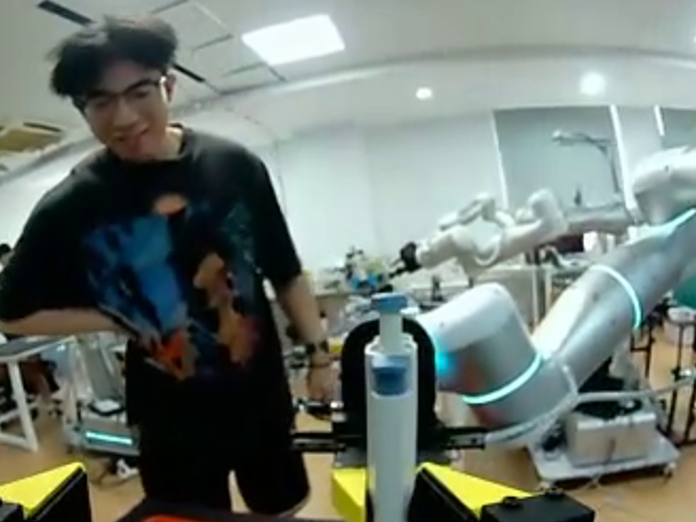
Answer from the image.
Question: Depth of the point at (x=13, y=109) from the viewer (metres)?
Answer: The camera is 2.7 meters from the point at (x=13, y=109).

Question: Calculate the distance from the point at (x=576, y=166) to the pipette at pixel (x=391, y=455). [metres]
Answer: approx 5.5 meters

Question: Would you say the point at (x=576, y=166) sits under 8.4 meters away from the camera? Yes or no?
Answer: Yes

Question: Based on this photo, what's the distance between the point at (x=578, y=32) and the point at (x=274, y=160) (metres)?
Answer: 3.7 meters

Question: Which is farther away in this picture, the pipette at pixel (x=391, y=455) or the point at (x=253, y=9)?
Answer: It would be the point at (x=253, y=9).

